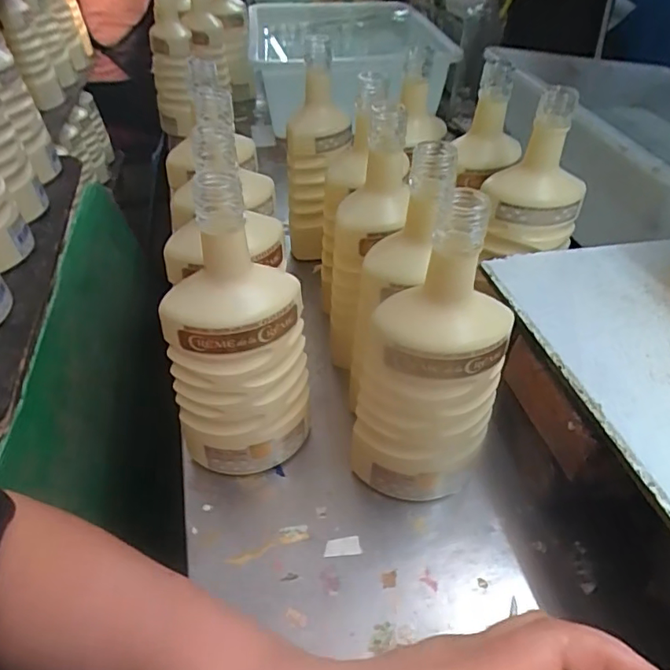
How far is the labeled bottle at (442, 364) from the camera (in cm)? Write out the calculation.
Opposite edges: (475, 190), (401, 500)
Real size ≈ 23.3 cm
Apparent size = √((475 - 401)² + (500 - 190)²) = 319 px
Focal length ≈ 520 px
Depth = focal length · real size / apparent size = 520 · 23.3 / 319 = 38.0 cm
